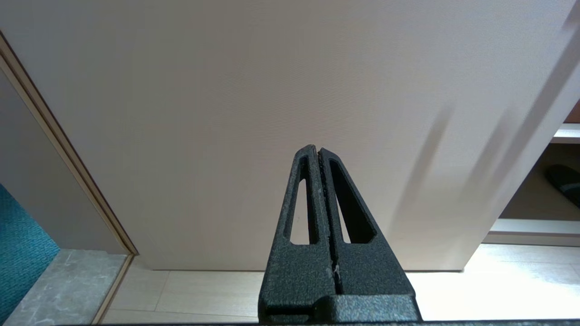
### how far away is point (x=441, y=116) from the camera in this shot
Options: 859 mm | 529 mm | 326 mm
529 mm

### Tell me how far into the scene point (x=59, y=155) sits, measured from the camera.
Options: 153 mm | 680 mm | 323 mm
680 mm

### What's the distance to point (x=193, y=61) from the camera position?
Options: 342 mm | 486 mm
486 mm

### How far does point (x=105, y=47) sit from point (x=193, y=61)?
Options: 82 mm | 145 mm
145 mm

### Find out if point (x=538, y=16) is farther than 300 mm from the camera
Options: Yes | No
Yes

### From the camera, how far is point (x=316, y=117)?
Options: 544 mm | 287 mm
544 mm

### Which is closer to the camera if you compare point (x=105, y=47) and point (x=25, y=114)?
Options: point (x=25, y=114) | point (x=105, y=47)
point (x=105, y=47)

